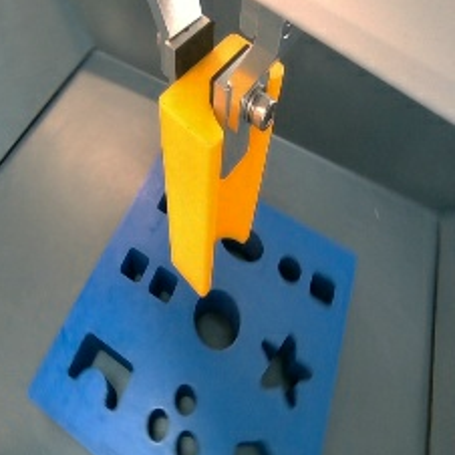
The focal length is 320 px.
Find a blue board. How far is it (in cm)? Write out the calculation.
Location: (141, 367)
Opposite edges: (83, 293), (330, 390)
Span in pixels = √((330 - 83)² + (390 - 293)²) = 265 px
Real span ≈ 22.9 cm
Distance = focal length · real span / span in pixels = 320 · 22.9 / 265 = 27.7 cm
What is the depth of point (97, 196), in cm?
40.1
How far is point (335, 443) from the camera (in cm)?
29.1
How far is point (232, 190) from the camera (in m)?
0.179
